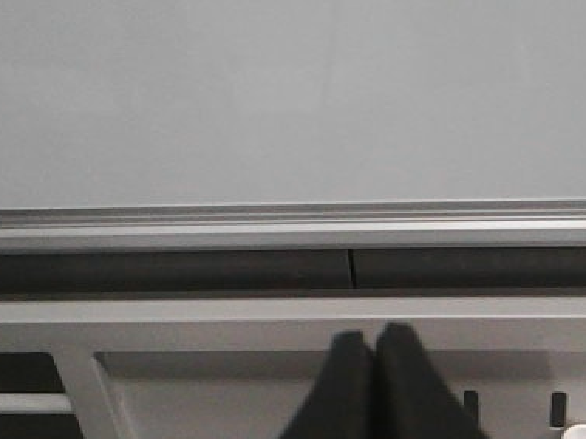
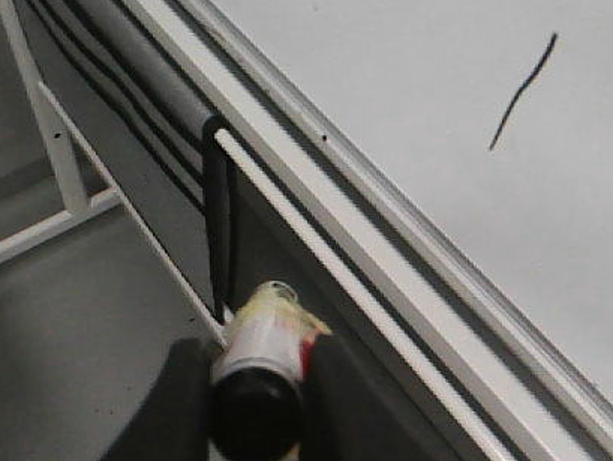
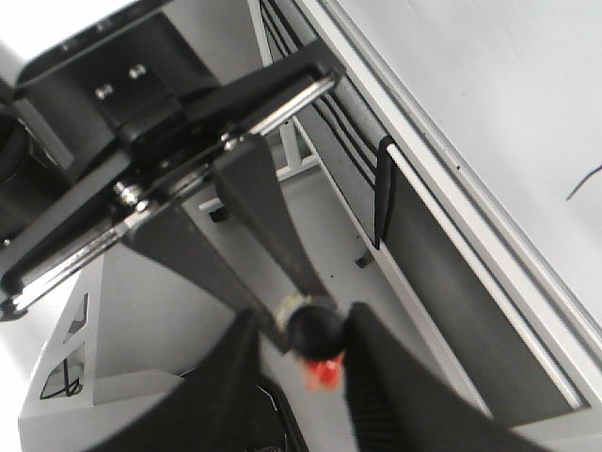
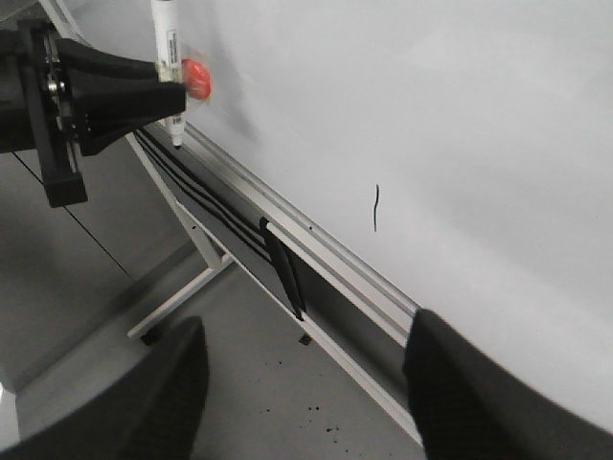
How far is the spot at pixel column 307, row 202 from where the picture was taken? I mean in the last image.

Estimated at 40.3 centimeters.

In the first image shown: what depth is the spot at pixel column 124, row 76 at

The spot at pixel column 124, row 76 sits about 29.1 centimeters away.

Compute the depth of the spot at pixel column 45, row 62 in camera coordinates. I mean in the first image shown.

It's about 29.3 centimeters away.

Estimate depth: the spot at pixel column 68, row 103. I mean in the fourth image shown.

Depth: 26.6 centimeters.

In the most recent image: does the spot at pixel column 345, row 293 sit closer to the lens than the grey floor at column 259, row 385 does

yes

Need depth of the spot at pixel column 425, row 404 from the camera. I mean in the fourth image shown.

10.1 centimeters from the camera.

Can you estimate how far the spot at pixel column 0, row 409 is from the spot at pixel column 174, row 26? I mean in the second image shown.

Best guess: 88.4 centimeters.

